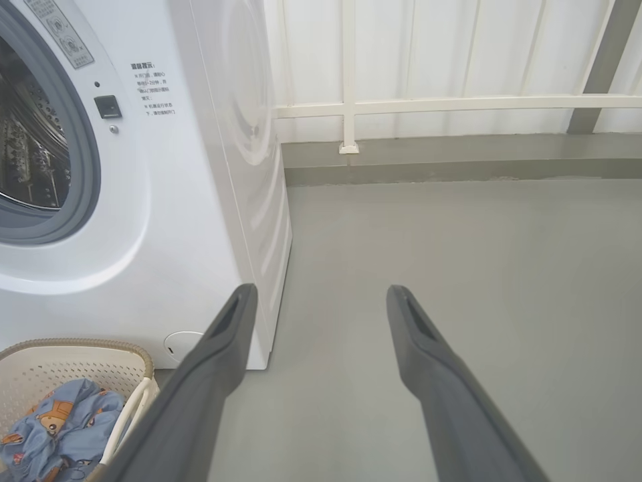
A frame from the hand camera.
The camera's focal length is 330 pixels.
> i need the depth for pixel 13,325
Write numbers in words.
fifty-one centimetres
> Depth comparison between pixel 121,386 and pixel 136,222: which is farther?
pixel 121,386
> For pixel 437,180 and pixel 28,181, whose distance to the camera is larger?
pixel 437,180
